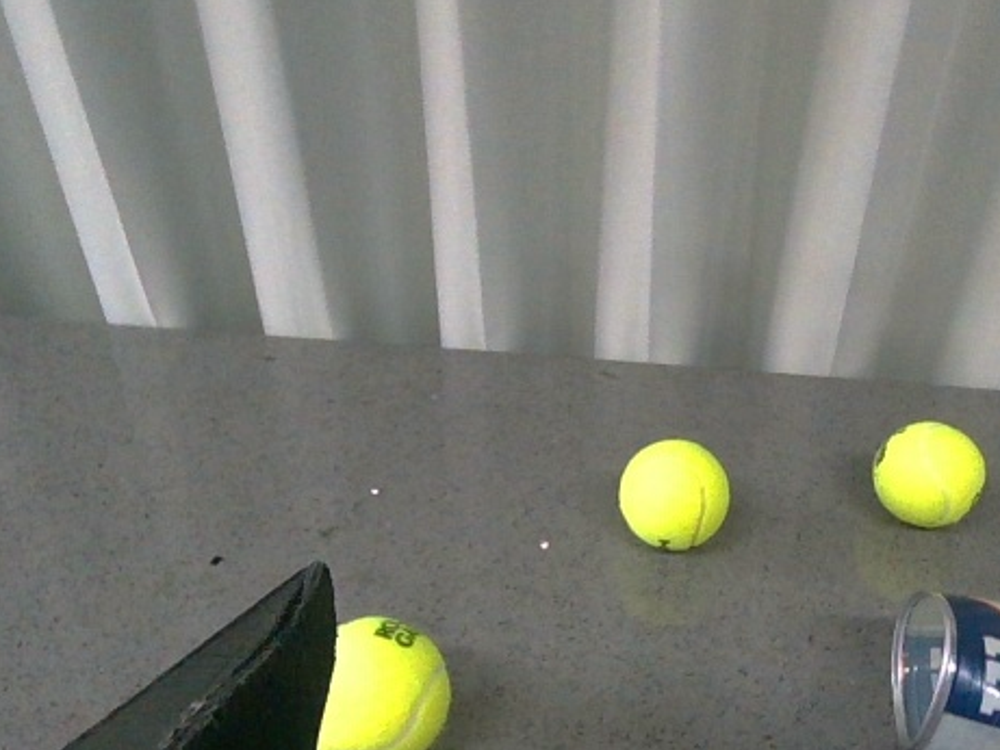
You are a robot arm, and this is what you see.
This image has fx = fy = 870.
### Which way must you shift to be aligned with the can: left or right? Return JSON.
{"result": "right"}

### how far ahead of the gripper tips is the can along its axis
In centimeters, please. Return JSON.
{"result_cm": 18.3}

